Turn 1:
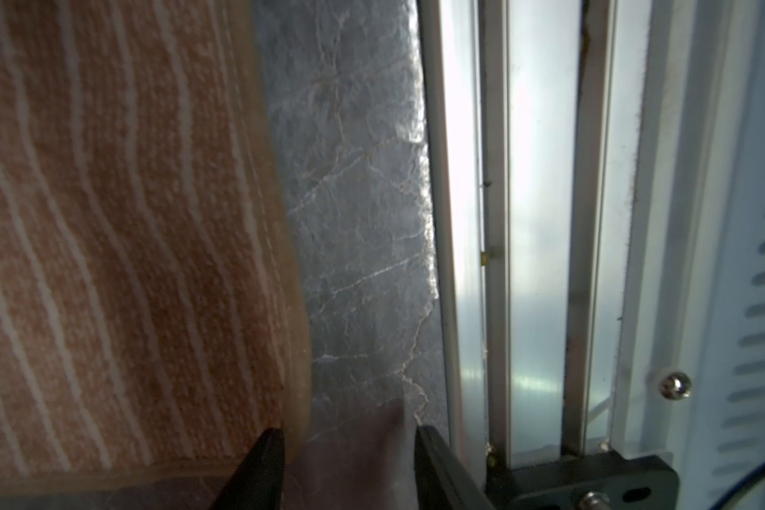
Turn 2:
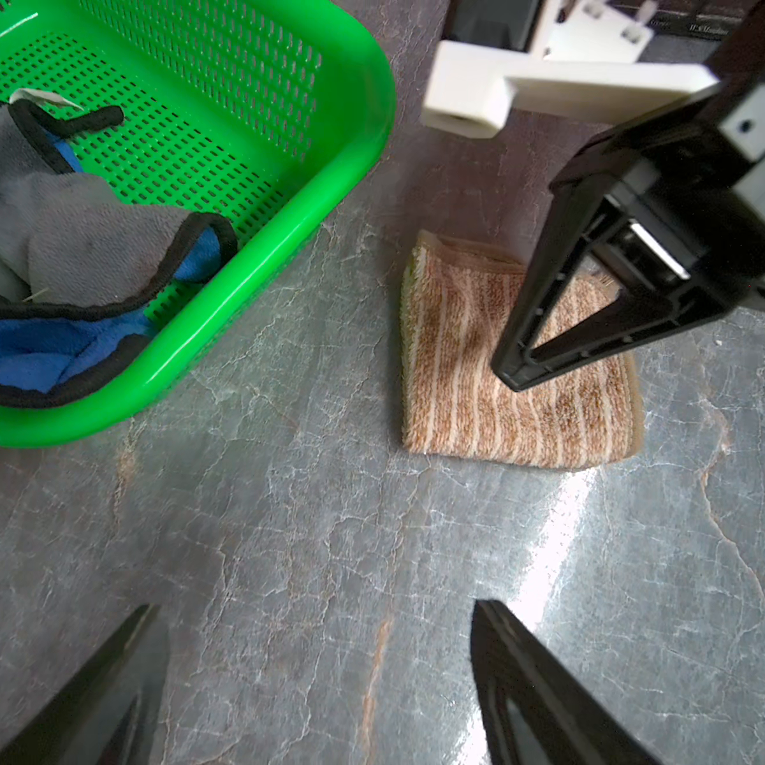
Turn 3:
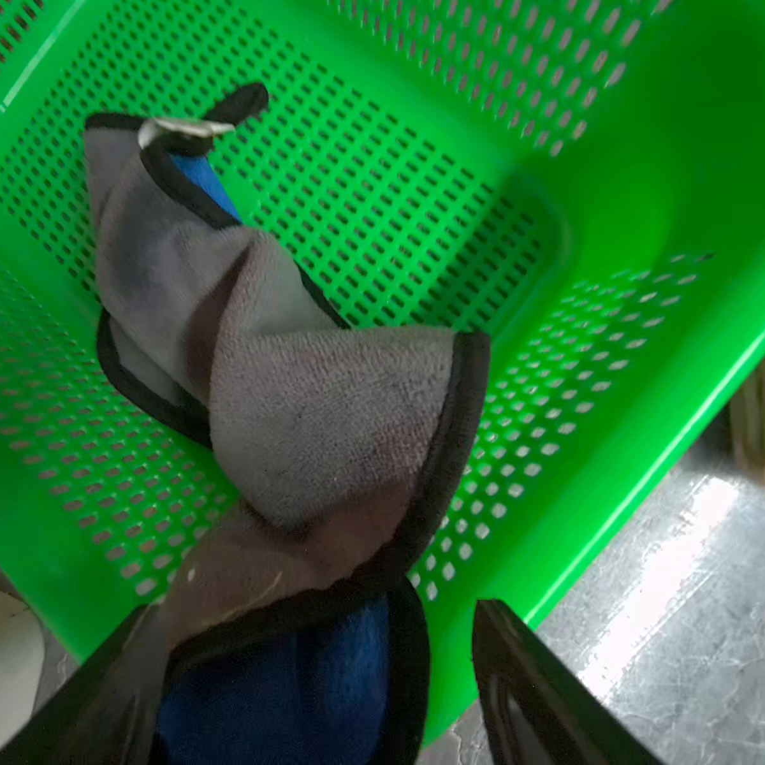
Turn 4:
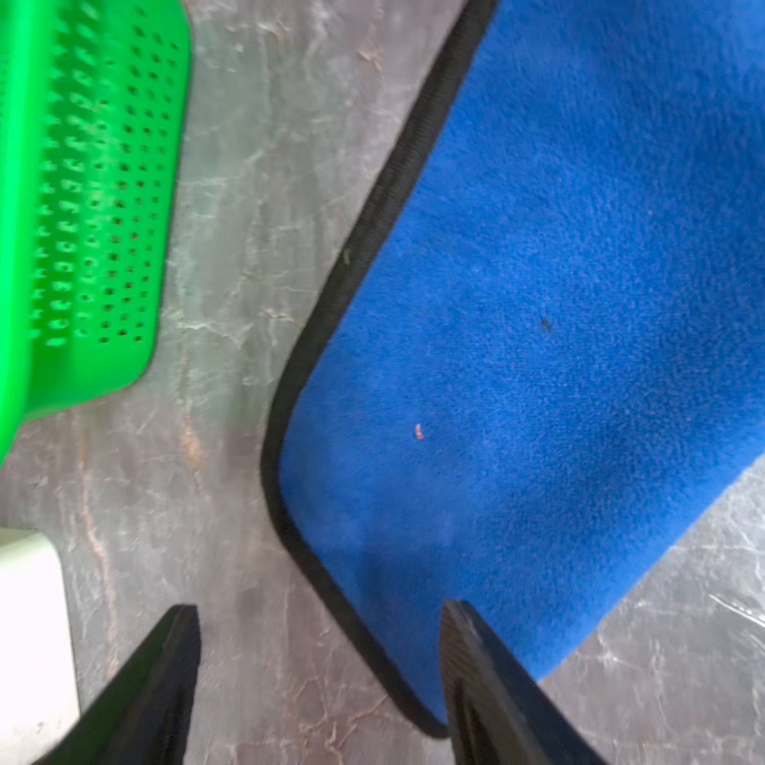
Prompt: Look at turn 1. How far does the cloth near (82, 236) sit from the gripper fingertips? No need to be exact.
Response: about 97 mm

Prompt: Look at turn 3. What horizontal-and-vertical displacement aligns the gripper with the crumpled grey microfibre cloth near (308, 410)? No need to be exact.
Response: left 4 mm, up 19 mm

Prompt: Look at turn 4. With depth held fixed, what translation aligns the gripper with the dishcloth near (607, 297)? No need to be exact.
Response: right 93 mm, up 48 mm

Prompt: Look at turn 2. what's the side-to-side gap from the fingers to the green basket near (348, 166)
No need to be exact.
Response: right 13 mm

